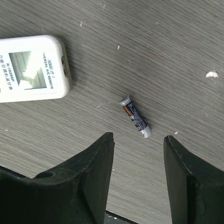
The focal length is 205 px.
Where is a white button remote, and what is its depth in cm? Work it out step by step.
Pixel: (2, 71)
Opposite edges: (1, 39), (6, 102)
Apparent size = sqrt((6 - 1)^2 + (102 - 39)^2) = 63 px
Physical size ≈ 4.9 cm
Distance = focal length * physical size / apparent size = 205 * 4.9 / 63 = 15.9 cm
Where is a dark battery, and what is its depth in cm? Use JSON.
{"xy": [135, 117], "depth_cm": 18.7}
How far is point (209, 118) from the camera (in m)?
0.193
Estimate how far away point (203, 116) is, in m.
0.193
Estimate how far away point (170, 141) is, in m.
0.123
